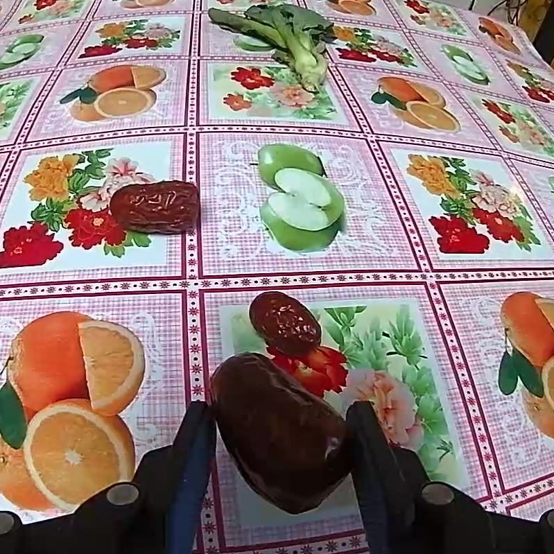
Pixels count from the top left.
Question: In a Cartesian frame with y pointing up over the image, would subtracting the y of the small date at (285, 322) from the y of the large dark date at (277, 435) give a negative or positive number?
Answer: negative

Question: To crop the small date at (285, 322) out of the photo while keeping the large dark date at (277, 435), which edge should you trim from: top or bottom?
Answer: top

